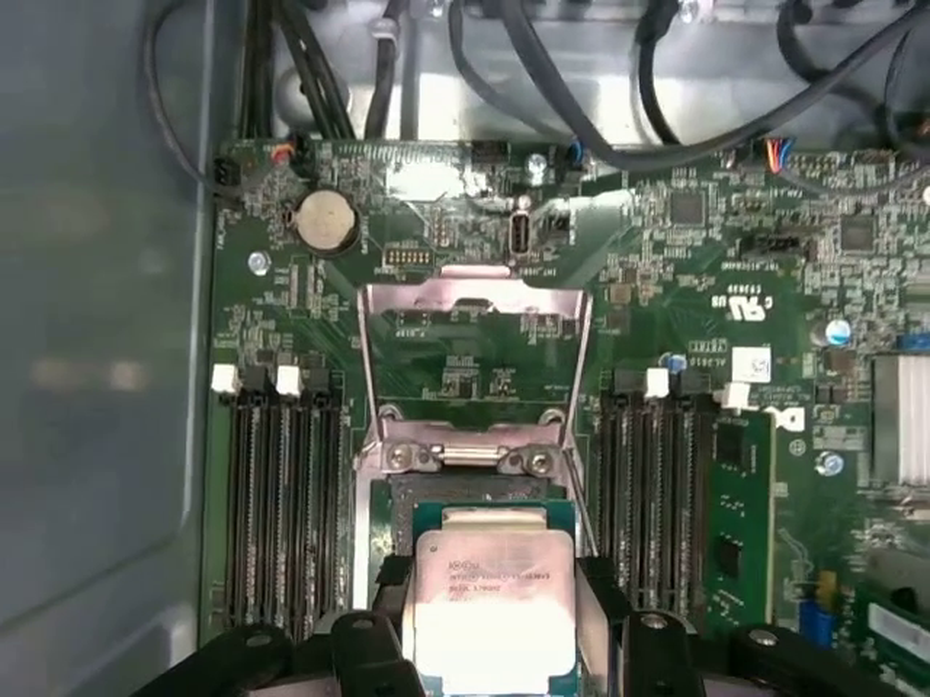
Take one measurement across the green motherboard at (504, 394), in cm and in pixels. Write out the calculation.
Physical size ≈ 21.6 cm
Endpoints: (214, 389), (872, 402)
Size in the image = √((872 − 214)² + (402 − 389)²) = 658 px
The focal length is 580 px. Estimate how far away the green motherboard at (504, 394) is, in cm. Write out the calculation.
Depth = focal length × physical size / size in the image = 580 × 21.6 / 658 = 19.0 cm
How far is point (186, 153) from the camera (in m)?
0.184
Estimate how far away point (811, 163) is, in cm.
19.6
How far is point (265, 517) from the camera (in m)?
0.194
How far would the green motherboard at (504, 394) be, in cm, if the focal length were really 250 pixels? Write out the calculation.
Depth = focal length × physical size / size in the image = 250 × 21.6 / 658 = 8.2 cm
